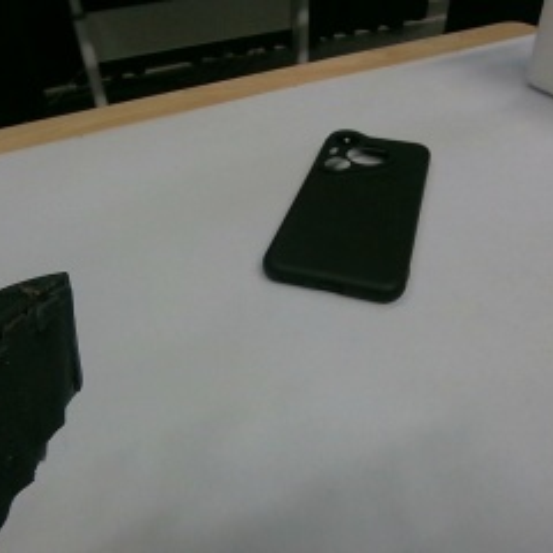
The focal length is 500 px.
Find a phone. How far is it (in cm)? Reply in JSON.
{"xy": [342, 243], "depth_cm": 28.1}
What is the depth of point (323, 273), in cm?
26.4
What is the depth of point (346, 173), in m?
0.334
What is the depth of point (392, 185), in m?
0.324
